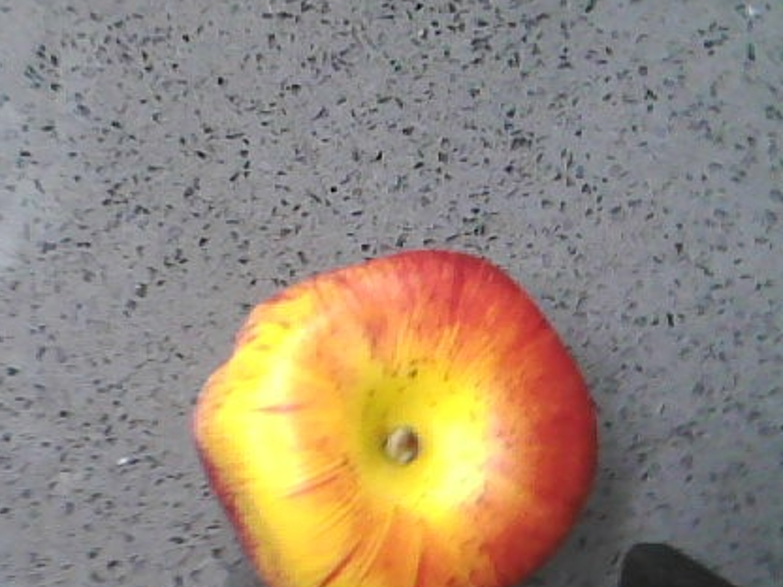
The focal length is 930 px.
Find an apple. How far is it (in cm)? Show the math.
Position in the image: (396, 414)
Opposite edges: (232, 521), (567, 353)
Size in pixels = √((567 - 232)² + (521 - 353)²) = 375 px
Physical size ≈ 6.5 cm
Depth = focal length × physical size / size in pixels = 930 × 6.5 / 375 = 16.1 cm
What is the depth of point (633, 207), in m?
0.23
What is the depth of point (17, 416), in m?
0.21
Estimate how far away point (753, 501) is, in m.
0.23
